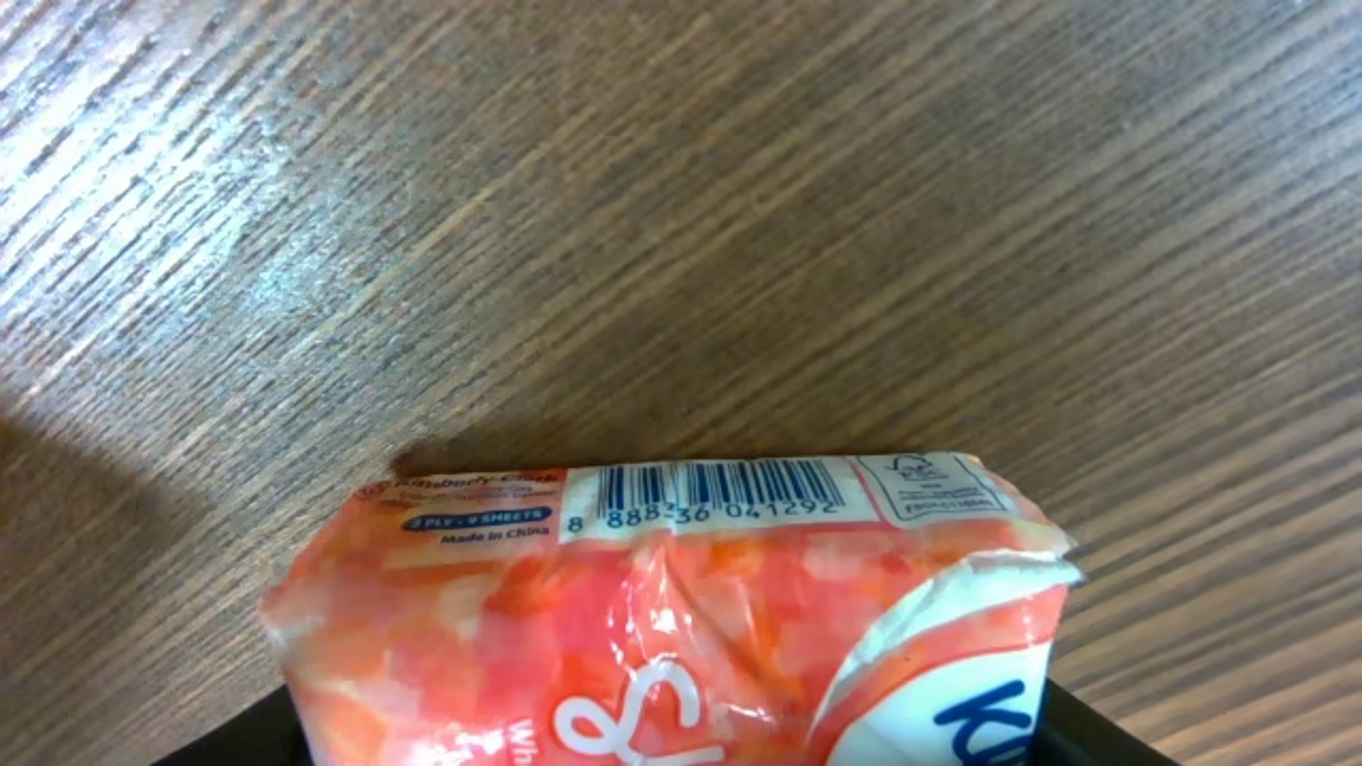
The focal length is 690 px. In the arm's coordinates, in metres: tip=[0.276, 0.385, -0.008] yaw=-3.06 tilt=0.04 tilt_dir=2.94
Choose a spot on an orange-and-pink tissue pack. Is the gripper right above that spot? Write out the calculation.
Orange-and-pink tissue pack: pixel (682, 618)
Spot straight below the gripper: (672, 622)
Error right in the image ≈ 0.000 m
Error up in the image ≈ 0.026 m
Image right, in the arm's axes = (cos(yaw), sin(yaw)) = (cos(-3.06), sin(-3.06)) = (-0.997, -0.082)
Image up, in the arm's axes = (-sin(yaw), cos(yaw)) = (0.082, -0.997)
Move = error right × image right + error up × image up = 0.000 × (-0.997, -0.082) + 0.026 × (0.082, -0.997) = (0.002, -0.026) m
Goal = tip + move = (0.276, 0.385) + (0.002, -0.026) = (0.278, 0.359) m
Distance to move = √(0.002² + (-0.026)²) = 0.026 m
Lined up (within 0.02 m)? 0.026 ≥ 0.02, so no
